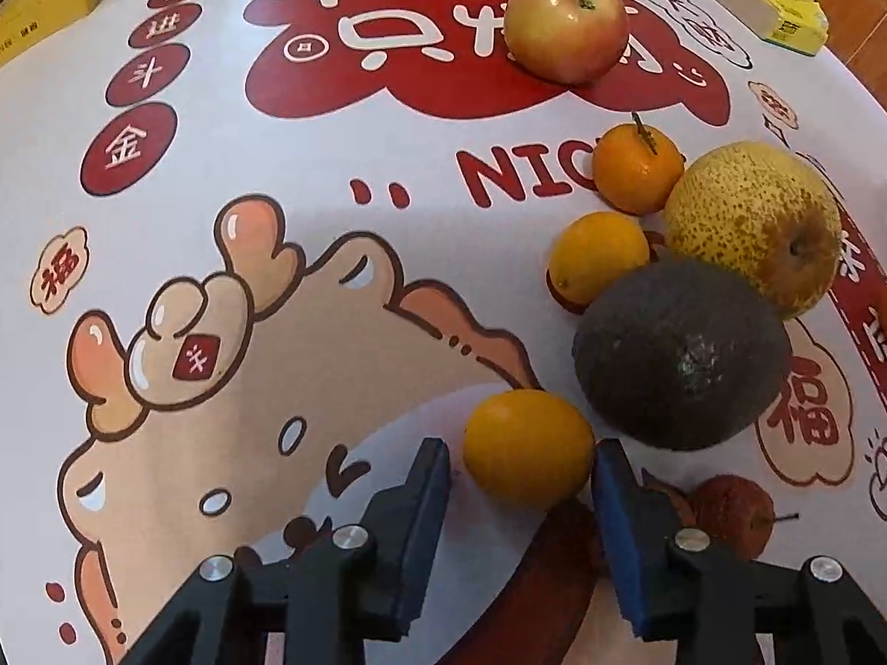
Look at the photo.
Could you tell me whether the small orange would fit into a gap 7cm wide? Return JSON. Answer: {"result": true}
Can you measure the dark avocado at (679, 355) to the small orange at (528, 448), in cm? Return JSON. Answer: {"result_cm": 4.3}
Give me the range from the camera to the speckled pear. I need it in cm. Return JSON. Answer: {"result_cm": 12.7}
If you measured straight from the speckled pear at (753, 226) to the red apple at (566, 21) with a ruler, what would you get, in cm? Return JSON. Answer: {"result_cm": 13.7}
